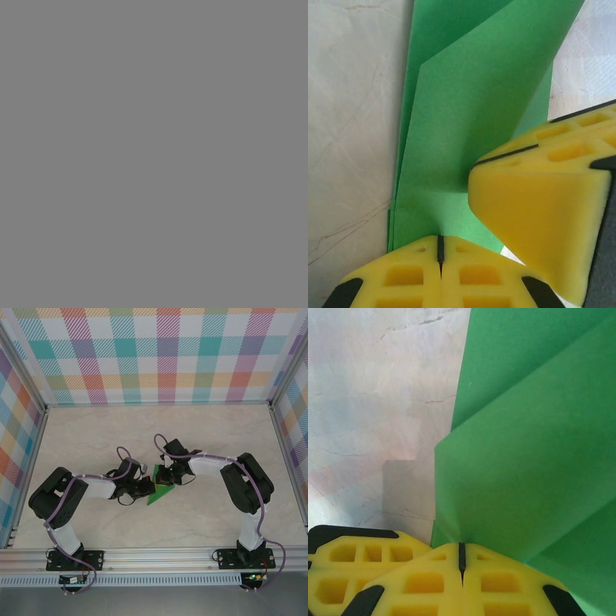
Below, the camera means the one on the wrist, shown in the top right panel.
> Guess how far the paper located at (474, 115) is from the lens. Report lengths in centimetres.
8.8 centimetres
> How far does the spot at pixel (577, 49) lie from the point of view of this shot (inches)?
6.4 inches
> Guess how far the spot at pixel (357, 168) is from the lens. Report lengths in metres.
0.065 metres
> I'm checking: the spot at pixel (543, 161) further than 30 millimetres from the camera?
yes
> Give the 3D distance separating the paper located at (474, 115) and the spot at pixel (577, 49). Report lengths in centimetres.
11.3 centimetres
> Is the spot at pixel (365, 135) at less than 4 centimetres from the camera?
no
